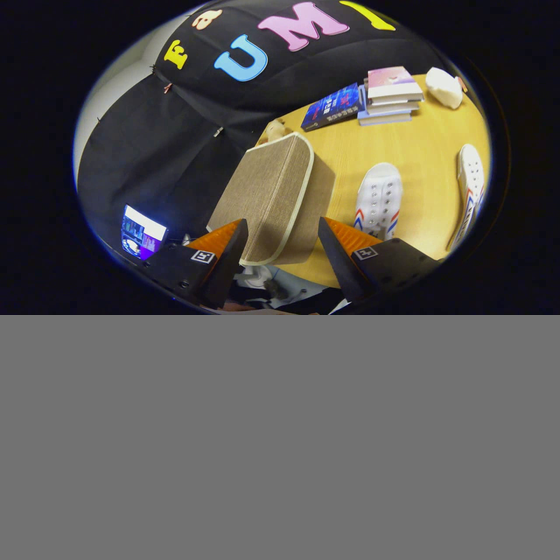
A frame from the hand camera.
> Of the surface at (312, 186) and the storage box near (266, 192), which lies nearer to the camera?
storage box near (266, 192)
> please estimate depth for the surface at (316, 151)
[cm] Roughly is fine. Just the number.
46
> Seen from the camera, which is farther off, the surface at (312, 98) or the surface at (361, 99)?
surface at (312, 98)
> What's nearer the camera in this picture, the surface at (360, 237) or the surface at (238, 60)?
surface at (360, 237)
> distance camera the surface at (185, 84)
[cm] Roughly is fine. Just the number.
79
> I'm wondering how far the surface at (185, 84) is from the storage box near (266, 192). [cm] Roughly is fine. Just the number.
127
